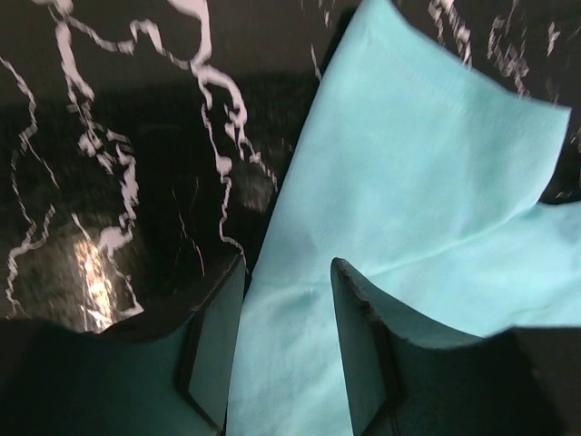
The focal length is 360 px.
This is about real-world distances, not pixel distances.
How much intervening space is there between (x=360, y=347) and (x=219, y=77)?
121 mm

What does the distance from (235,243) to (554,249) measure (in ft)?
0.693

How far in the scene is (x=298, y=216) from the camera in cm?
16.9

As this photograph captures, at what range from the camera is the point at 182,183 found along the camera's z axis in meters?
0.154

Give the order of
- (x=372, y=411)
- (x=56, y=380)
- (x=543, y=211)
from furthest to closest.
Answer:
(x=543, y=211)
(x=372, y=411)
(x=56, y=380)

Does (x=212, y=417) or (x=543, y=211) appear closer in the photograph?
(x=212, y=417)

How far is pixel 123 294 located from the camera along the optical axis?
0.503 ft

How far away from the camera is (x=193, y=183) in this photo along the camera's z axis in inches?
6.11

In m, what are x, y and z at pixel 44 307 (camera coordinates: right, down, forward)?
(-0.102, 0.035, 0.143)

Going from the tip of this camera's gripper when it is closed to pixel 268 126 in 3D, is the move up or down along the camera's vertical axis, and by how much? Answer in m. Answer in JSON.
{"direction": "up", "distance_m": 0.063}

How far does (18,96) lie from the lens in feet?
0.421

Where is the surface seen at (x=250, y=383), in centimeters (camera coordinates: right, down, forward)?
(-2.2, 8.4, 18.3)

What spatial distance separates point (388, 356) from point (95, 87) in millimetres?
140

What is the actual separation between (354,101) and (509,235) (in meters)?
0.131

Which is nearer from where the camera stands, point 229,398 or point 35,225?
point 35,225

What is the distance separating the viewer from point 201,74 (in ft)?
0.486

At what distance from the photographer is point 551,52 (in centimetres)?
21.4

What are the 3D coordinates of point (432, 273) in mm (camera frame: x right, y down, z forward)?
(84, 31, 210)

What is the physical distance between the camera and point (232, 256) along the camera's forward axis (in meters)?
0.155

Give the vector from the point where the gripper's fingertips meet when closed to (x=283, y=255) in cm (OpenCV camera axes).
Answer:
(-0.2, -0.3, 2.0)

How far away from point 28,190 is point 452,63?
0.205 m

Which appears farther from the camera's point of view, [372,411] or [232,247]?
[232,247]

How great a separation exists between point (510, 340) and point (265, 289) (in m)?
0.142

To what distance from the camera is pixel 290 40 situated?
15.8 centimetres

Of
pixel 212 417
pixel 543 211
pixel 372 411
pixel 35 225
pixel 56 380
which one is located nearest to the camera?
pixel 56 380

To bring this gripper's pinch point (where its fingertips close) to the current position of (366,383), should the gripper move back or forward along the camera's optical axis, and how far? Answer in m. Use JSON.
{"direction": "back", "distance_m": 0.063}

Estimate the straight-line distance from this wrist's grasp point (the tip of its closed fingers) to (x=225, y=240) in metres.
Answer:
0.034
